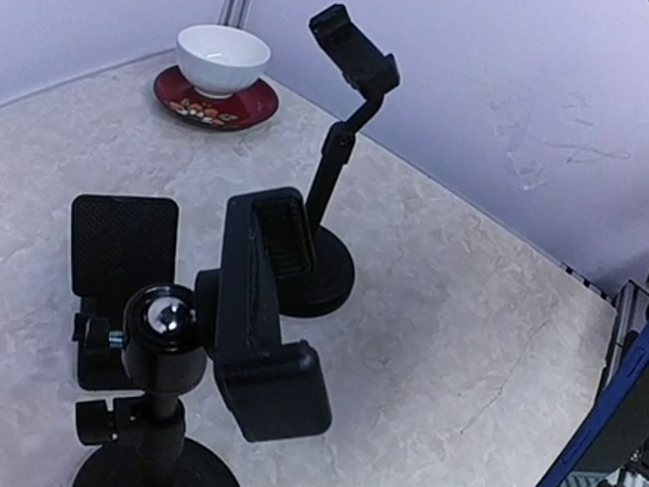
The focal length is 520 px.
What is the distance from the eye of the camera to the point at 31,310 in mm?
362

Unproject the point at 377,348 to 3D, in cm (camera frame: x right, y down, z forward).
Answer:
(4.4, 8.9, 43.6)

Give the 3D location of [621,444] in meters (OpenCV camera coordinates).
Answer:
(0.113, 0.077, 0.167)

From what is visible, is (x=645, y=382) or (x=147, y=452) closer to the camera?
(x=645, y=382)

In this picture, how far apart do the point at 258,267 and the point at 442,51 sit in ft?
1.990

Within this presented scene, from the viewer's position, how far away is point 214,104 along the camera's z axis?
24.44 inches

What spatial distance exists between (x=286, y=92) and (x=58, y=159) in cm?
33.9

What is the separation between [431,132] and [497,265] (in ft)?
0.799

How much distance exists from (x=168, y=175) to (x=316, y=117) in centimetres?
24.8

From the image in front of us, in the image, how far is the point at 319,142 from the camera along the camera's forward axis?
2.112 ft

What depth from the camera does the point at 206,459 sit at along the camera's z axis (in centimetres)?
31.1

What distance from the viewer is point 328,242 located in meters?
0.491

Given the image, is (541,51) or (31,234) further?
(541,51)

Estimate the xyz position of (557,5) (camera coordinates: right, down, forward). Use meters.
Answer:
(0.277, -0.294, 0.548)

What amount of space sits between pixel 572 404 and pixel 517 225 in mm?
320

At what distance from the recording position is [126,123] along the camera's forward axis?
0.564 m

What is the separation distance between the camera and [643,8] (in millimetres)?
487

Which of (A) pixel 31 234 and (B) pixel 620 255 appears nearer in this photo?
(A) pixel 31 234

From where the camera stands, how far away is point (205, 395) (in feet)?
1.177

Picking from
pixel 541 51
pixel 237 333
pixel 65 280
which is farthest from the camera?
pixel 541 51

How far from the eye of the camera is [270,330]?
138mm

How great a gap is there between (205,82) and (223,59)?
0.068 metres

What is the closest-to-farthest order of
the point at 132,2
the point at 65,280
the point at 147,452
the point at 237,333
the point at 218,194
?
the point at 237,333
the point at 147,452
the point at 65,280
the point at 218,194
the point at 132,2
